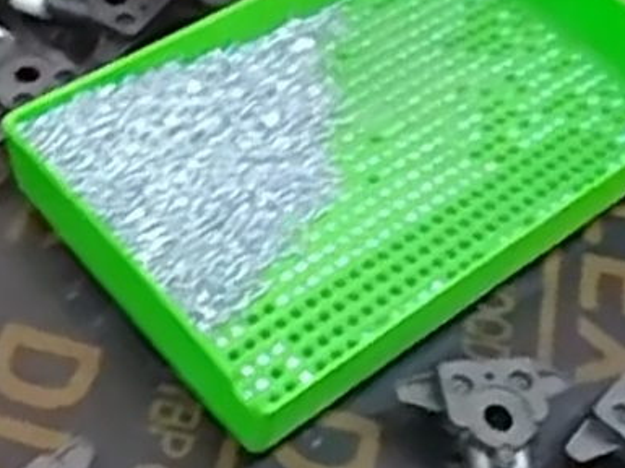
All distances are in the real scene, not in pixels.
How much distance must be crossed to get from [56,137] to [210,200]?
5.9cm

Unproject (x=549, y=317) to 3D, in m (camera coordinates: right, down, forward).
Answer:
(0.085, 0.030, 0.442)

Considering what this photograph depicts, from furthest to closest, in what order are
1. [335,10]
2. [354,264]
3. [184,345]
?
1. [335,10]
2. [354,264]
3. [184,345]

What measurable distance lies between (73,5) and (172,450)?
0.198 m

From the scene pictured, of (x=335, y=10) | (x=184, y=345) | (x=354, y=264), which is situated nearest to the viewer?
(x=184, y=345)

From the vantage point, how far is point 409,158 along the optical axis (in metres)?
0.469

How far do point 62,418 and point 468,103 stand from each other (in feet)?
0.689

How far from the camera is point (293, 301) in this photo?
0.420 m

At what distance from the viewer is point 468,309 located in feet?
1.463

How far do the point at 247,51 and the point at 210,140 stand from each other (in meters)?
0.056

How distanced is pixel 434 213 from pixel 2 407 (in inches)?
6.84

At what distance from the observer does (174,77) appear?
0.449m

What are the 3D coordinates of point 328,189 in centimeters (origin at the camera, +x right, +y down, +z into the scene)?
(0.6, -1.7, 44.9)

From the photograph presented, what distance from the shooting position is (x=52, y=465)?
0.354 meters

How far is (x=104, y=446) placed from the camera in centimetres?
38.8

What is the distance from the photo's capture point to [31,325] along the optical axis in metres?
0.414

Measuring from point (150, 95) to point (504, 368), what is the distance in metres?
0.160

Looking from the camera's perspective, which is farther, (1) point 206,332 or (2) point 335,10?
(2) point 335,10

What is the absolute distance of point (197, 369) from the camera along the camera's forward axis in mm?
382

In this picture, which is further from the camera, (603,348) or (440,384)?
(603,348)

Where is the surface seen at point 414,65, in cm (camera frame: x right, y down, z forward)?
(4.2, -7.0, 50.0)

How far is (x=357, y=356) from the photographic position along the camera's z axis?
40.7 centimetres

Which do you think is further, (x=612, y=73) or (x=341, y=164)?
(x=612, y=73)
